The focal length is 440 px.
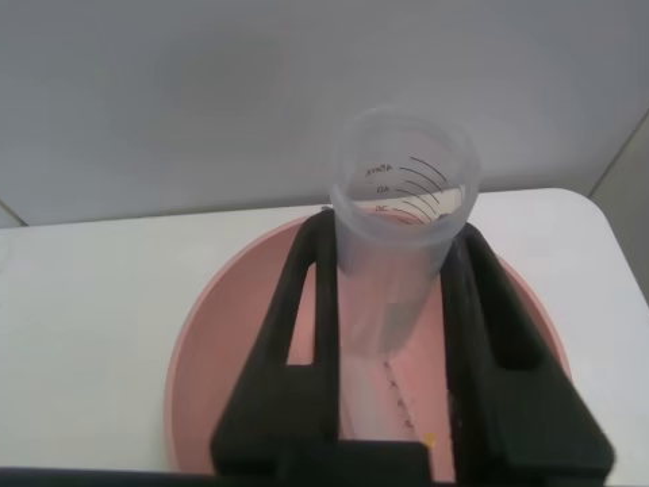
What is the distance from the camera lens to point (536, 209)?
0.287 m

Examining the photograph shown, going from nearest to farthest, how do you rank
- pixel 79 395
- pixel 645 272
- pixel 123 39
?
pixel 123 39 → pixel 79 395 → pixel 645 272

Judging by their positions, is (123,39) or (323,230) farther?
(123,39)

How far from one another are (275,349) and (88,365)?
20.8 cm

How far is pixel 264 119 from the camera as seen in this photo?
0.239 meters

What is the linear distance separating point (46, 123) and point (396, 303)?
212mm

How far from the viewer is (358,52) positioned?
0.682 feet

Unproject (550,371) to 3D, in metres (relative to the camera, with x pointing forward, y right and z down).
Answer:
(0.076, 0.041, 0.023)

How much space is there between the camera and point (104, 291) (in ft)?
0.898

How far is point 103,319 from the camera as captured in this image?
0.263 meters

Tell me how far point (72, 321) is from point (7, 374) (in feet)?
0.132

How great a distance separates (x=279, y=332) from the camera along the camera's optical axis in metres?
0.089

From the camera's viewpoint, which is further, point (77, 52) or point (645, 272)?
point (645, 272)

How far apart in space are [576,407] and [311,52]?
0.186 metres

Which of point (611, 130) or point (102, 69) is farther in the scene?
point (611, 130)

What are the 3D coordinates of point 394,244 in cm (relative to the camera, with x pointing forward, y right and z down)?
(9.7, 1.6, 0.0)

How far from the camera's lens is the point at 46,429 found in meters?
0.231

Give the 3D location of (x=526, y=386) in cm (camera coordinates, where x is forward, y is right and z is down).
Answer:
(7.3, 3.5, 2.5)

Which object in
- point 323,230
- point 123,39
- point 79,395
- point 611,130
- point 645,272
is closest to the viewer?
point 323,230

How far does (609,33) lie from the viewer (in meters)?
0.207

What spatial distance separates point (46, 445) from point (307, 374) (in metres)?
0.215

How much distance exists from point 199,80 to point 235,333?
0.400ft

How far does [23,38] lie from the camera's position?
195 mm
